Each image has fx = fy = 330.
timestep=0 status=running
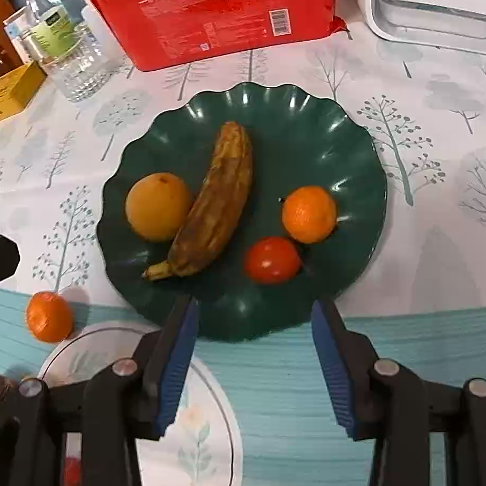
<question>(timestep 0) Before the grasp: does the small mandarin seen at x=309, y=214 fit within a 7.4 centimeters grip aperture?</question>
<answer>yes</answer>
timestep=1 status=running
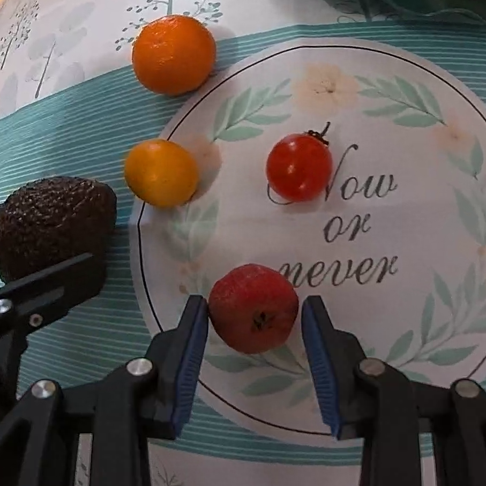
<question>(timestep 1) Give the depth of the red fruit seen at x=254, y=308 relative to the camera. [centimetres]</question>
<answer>Its depth is about 11 centimeters.</answer>
